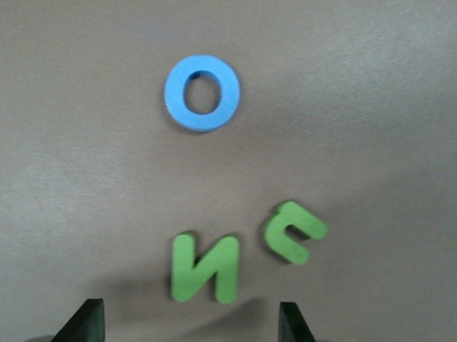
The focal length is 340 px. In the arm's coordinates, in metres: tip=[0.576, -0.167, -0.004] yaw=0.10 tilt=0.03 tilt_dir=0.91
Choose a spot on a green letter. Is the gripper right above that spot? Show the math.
Green letter: at (189, 276)
Going straight down, the gripper lands at: (191, 319)
Offset right in the image ≈ 0.000 m
Offset up in the image ≈ 0.024 m
Image right, in the arm's axes = (cos(yaw), sin(yaw)) = (cos(0.10), sin(0.10)) = (0.995, 0.100)
Image up, in the arm's axes = (-sin(yaw), cos(yaw)) = (-0.100, 0.995)
Move = offset right × image right + offset up × image up = 0.000 × (0.995, 0.100) + 0.024 × (-0.100, 0.995) = (-0.002, 0.024) m
Goal = tip + move = (0.576, -0.167) + (-0.002, 0.024) = (0.574, -0.143) m
Length of the move = √((-0.002)² + 0.024²) = 0.024 m
Lined up (within 0.02 m)? 0.024 ≥ 0.02, so no
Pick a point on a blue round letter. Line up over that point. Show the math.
Blue round letter: at (195, 66)
Going straight down, the gripper lands at: (191, 319)
Offset right in the image ≈ 0.005 m
Offset up in the image ≈ 0.118 m
Image right, in the arm's axes = (cos(yaw), sin(yaw)) = (cos(0.10), sin(0.10)) = (0.995, 0.100)
Image up, in the arm's axes = (-sin(yaw), cos(yaw)) = (-0.100, 0.995)
Move = offset right × image right + offset up × image up = 0.005 × (0.995, 0.100) + 0.118 × (-0.100, 0.995) = (-0.007, 0.118) m
Goal = tip + move = (0.576, -0.167) + (-0.007, 0.118) = (0.569, -0.049) m
Length of the move = √((-0.007)² + 0.118²) = 0.118 m
Lined up before moving (within 0.02 m)? 0.118 ≥ 0.02, so no
